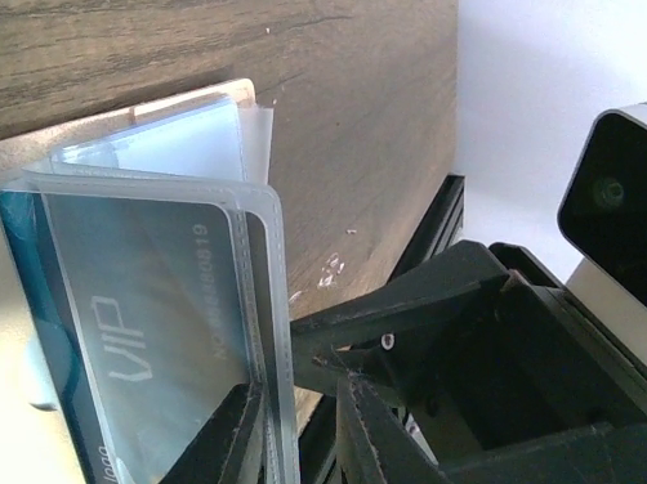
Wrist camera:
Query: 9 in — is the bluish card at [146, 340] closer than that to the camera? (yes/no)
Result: Yes
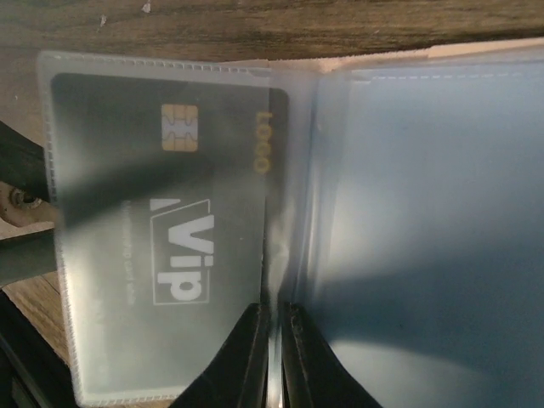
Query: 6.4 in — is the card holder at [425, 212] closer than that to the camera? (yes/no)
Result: Yes
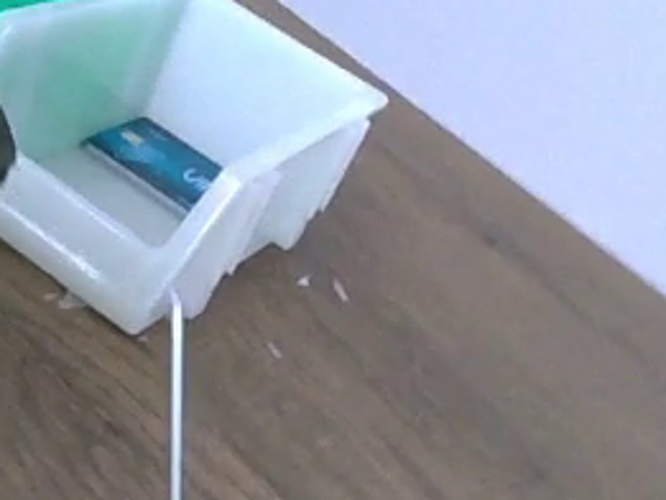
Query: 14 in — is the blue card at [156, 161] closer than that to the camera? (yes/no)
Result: No
